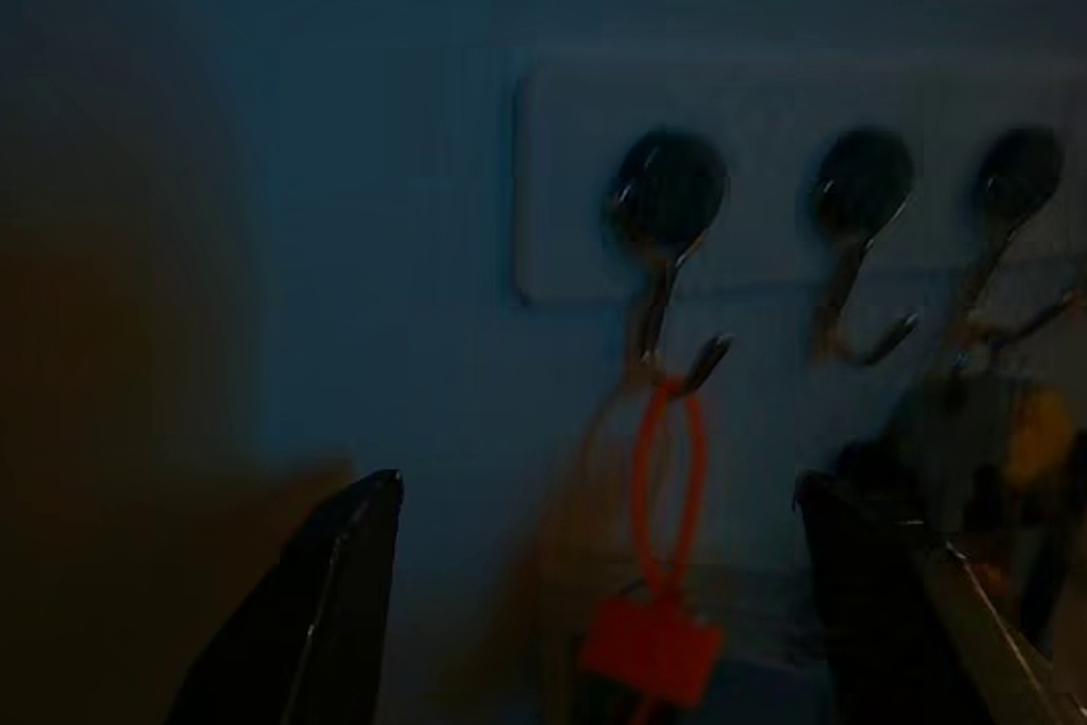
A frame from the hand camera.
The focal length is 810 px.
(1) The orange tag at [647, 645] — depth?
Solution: Around 13.4 centimetres.
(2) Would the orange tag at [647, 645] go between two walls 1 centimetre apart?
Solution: Nope.
